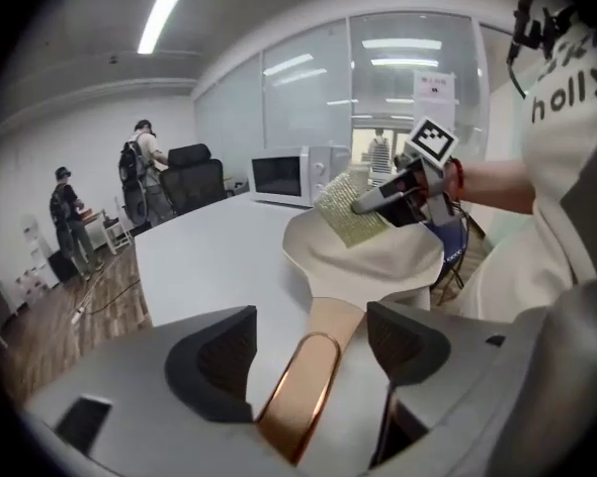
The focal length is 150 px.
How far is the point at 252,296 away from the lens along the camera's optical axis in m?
0.272

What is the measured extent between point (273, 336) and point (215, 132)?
3072 millimetres

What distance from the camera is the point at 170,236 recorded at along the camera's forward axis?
48.9cm

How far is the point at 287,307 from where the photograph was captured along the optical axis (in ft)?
0.813

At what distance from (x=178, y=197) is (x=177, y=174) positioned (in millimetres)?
175

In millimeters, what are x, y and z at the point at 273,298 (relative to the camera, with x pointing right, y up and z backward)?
(-45, -109, -265)

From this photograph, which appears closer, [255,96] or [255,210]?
[255,210]

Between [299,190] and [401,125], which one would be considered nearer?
[299,190]

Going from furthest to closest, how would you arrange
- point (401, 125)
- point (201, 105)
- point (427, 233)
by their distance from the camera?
point (201, 105)
point (401, 125)
point (427, 233)

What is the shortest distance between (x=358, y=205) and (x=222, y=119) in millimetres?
2805

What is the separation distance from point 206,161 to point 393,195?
1.337 meters

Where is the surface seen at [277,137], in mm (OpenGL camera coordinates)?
(-247, 1142, -1526)

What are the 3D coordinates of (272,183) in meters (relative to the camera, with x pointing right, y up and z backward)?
(-0.116, 0.245, -0.649)

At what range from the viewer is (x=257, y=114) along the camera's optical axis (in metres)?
1.526

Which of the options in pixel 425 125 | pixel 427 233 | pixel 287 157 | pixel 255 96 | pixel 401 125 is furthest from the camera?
pixel 255 96

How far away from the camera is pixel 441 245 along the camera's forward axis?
0.694ft

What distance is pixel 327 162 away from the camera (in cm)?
48.3

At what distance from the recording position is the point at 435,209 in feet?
0.573

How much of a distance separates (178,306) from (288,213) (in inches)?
18.63

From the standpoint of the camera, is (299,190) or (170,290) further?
(299,190)

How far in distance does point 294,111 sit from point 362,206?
1.644m

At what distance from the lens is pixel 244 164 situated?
200.7 centimetres

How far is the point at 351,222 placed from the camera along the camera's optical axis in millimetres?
252
